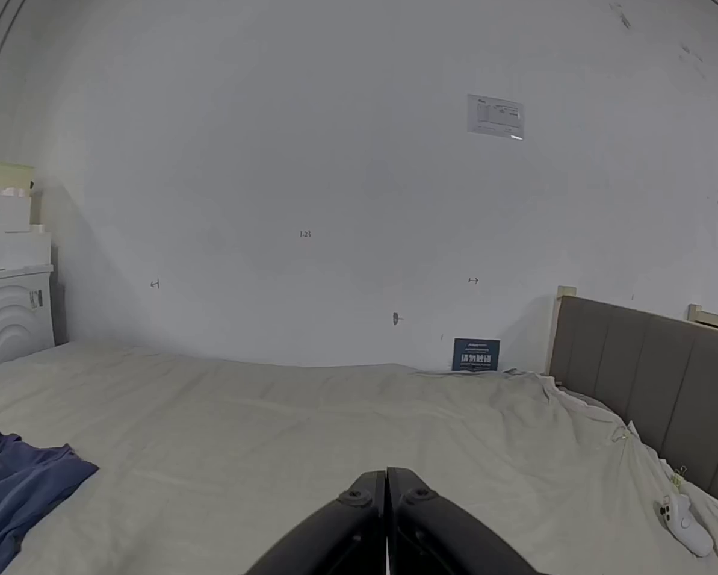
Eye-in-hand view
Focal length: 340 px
Identify the one closer to the camera: pixel x=177, y=489 or pixel x=431, y=61. Use a full sentence. Answer: Checking pixel x=177, y=489 against pixel x=431, y=61, the one with less depth is pixel x=177, y=489.
Checking: how far is pixel x=570, y=562 from my camera right now? Round it. Use a full sentence. Answer: From the viewpoint of this photo, pixel x=570, y=562 is 0.28 meters away.
depth of pixel x=356, y=294
Round it. Use a full sentence. Answer: The distance between the lens and pixel x=356, y=294 is 1.20 meters.
Work out how far pixel x=625, y=147 is from the camera's viewpoint. Round it. Use a full sentence. Answer: Relative to the camera, pixel x=625, y=147 sits at a depth of 1.08 meters.
Identify the one closer to the camera: pixel x=552, y=466 or pixel x=427, y=276. Use a full sentence. Answer: Of pixel x=552, y=466 and pixel x=427, y=276, the lower depth value goes to pixel x=552, y=466.
Distance from pixel x=356, y=294 to pixel x=625, y=147? Round it. Use a full sentence. Answer: The real-world distance between pixel x=625, y=147 and pixel x=356, y=294 is approximately 1.29 meters.
